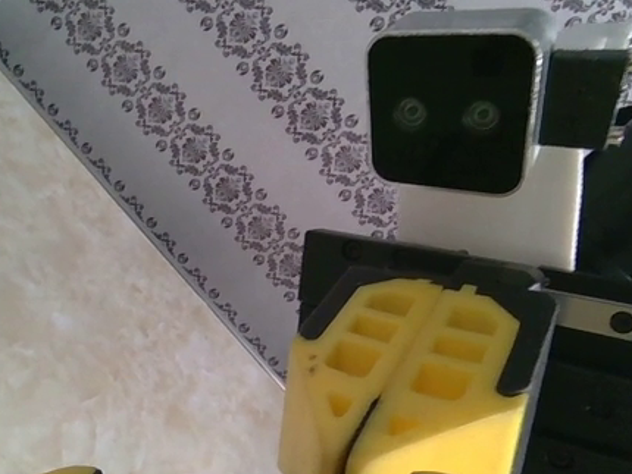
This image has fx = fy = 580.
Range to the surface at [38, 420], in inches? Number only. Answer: 15
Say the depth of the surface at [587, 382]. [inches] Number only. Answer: 6
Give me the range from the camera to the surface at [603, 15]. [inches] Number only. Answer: 23
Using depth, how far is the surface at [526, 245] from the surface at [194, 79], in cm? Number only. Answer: 55
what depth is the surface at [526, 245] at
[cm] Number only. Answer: 17
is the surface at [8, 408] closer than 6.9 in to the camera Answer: no
